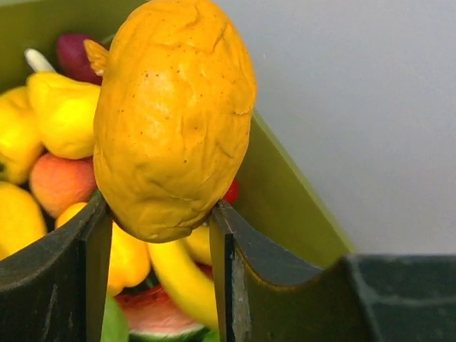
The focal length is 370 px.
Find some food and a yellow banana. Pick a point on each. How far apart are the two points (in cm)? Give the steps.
Food: pixel (63, 187), depth ≈ 32.6 cm
Yellow banana: pixel (187, 284), depth ≈ 30.9 cm
Offset across the image ≈ 13.4 cm
Depth offset = 32.6 - 30.9 = 1.7 cm
Total distance = sqrt(offset across the image^2 + depth offset^2) = sqrt(13.4^2 + 1.7^2) = 13.5 cm
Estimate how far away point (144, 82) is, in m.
0.113
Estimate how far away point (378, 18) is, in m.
0.290
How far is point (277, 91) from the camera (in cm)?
38.5
